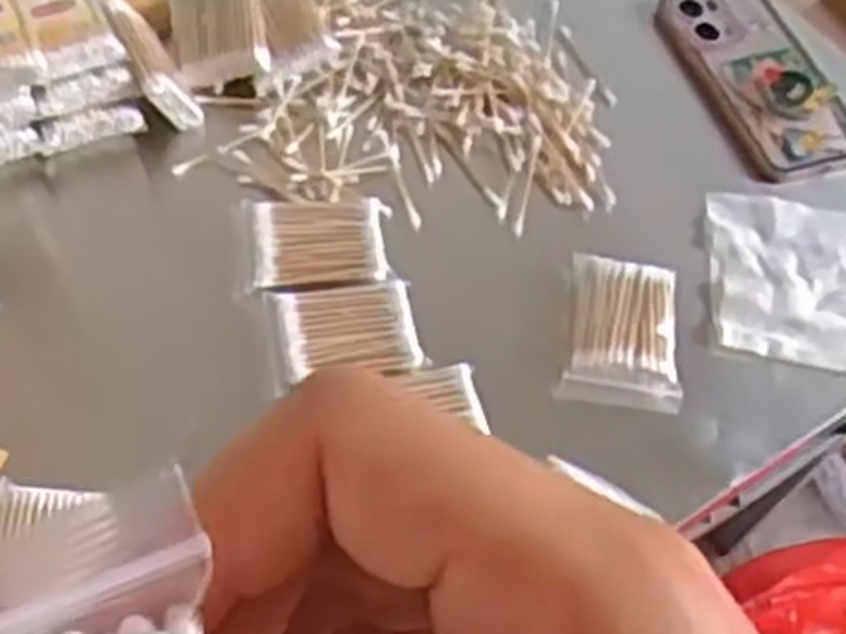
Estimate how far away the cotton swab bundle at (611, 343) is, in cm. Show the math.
Endpoints: (618, 260), (618, 406)
Real size ≈ 8.4 cm
Apparent size = 406 − 260 = 146 px
Focal length ≈ 1220 px
Distance from the camera = focal length × real size ÷ apparent size = 1220 × 8.4 ÷ 146 = 70.2 cm
